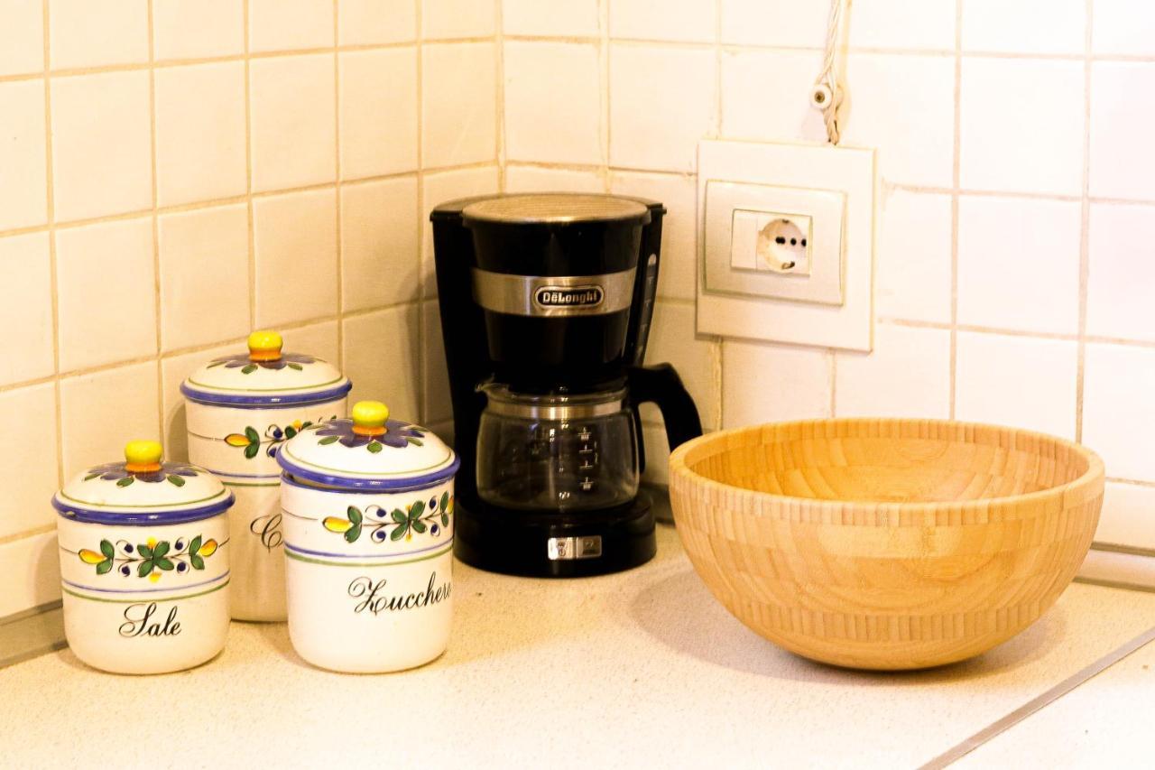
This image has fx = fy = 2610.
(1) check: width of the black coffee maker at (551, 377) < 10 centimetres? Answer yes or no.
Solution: No.
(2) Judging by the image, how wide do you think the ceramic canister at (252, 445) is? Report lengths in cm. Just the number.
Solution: 11
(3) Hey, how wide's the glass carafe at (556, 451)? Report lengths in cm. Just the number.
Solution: 12
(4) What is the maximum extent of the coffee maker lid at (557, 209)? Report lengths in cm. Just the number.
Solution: 14
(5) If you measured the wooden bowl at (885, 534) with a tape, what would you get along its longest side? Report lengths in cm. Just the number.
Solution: 27
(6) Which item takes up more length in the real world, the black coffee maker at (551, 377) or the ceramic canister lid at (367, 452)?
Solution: black coffee maker
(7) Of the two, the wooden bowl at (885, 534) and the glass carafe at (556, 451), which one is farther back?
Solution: glass carafe
